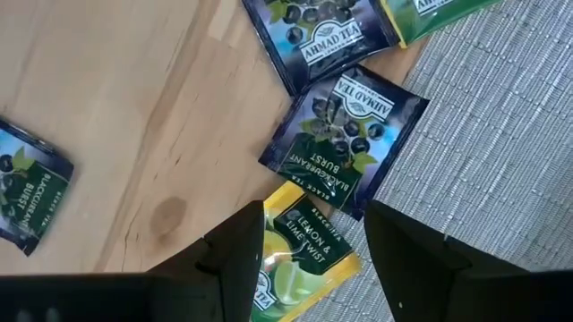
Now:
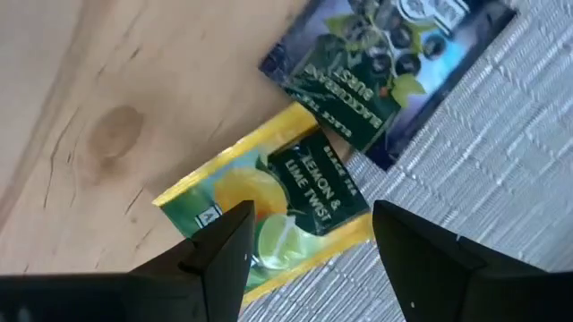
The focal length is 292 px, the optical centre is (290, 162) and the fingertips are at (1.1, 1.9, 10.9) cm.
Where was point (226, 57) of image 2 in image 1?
[237, 156]
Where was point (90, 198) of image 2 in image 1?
[152, 264]
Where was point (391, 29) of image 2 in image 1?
[344, 124]
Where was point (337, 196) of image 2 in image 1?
[327, 243]
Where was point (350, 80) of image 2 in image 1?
[322, 161]
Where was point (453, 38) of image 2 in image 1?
[388, 123]
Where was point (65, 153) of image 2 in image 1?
[134, 234]
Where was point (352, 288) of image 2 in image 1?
[353, 314]
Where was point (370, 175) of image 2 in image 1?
[349, 225]
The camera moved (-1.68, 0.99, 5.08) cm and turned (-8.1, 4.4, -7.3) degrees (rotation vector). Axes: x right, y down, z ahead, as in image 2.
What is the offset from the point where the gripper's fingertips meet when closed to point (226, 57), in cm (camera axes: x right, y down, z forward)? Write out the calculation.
Same point in image 1: (237, 156)
Lens distortion: small
Without the rotation = (237, 156) rotated by (8.1, -4.4, 7.3) degrees = (216, 106)
Shift in y = 106 - 57 = 49 px
Pixels from centre = 106 - 162 = -56 px
Depth = (focal length * move down - pixels from centre * move ahead) / shift = (292 * 0.99 - (-56) * 5.08) / 49 = (289.08 - (-284.48)) / 49 = 573.56 / 49 = 11.7 cm
Right of the camera = (x - centre x) * depth / focal length = (226 - 290) * 11.7 / 292 = -2.6 cm
Down from the camera = (y - centre y) * depth / focal length = (57 - 162) * 11.7 / 292 = -4.2 cm
From the fingertips = (right, down, depth) - fingertips = (-2.6, -4.2, 11.7) - (1.1, 1.9, 10.9) = (-3.7, -6.1, 0.8) cm
Would closing now pinch that exact spot? no
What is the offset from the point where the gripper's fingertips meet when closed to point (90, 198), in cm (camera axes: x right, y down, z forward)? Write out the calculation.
Same point in image 1: (152, 264)
Lens distortion: small
Without the rotation = (152, 264) rotated by (8.1, -4.4, 7.3) degrees = (119, 203)
Shift in x = 119 - 90 = 29 px
Pixels from centre = 119 - 290 = -171 px
Depth = (focal length * move right - pixels from centre * move ahead) / shift = (292 * (-1.68) - (-171) * 5.08) / 29 = (-490.56 - (-868.68)) / 29 = 378.12 / 29 = 13.0 cm
Right of the camera = (x - centre x) * depth / focal length = (90 - 290) * 13.0 / 292 = -8.9 cm
Down from the camera = (y - centre y) * depth / focal length = (198 - 162) * 13.0 / 292 = 1.6 cm
From the fingertips = (right, down, depth) - fingertips = (-8.9, 1.6, 13.0) - (1.1, 1.9, 10.9) = (-10.0, -0.3, 2.1) cm
Would closing now pinch that exact spot? no
